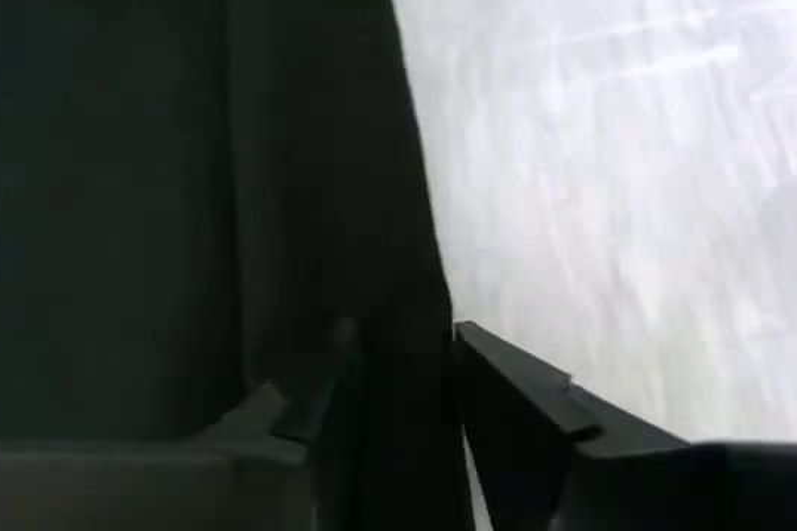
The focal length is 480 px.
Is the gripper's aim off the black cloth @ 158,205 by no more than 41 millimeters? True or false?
false
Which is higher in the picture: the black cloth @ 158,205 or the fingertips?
the black cloth @ 158,205
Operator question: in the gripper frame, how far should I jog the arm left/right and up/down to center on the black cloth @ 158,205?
left by 60 millimeters, then up by 30 millimeters
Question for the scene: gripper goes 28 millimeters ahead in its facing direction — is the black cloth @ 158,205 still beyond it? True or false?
false
